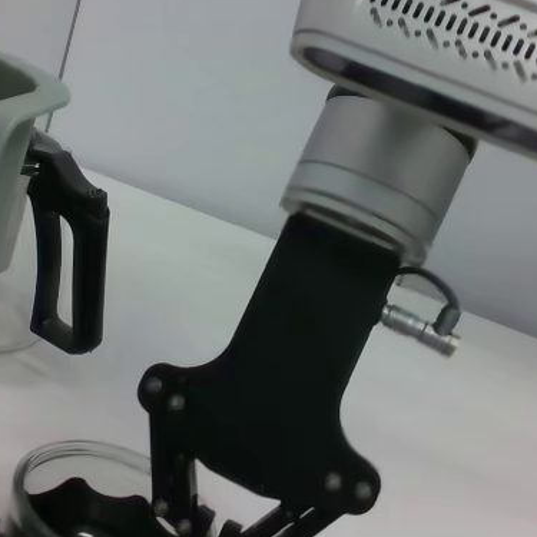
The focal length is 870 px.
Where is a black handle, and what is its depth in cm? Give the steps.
Location: (60, 191)
Edge pixels: (66, 153), (71, 353)
Apparent span = sqrt((71 - 66)^2 + (353 - 153)^2) = 200 px
Actual span: about 10.8 cm
Distance = focal length * actual span / apparent span = 870 * 10.8 / 200 = 47.0 cm
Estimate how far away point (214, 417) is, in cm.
29.3
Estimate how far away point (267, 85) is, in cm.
83.1
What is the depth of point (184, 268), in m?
0.704
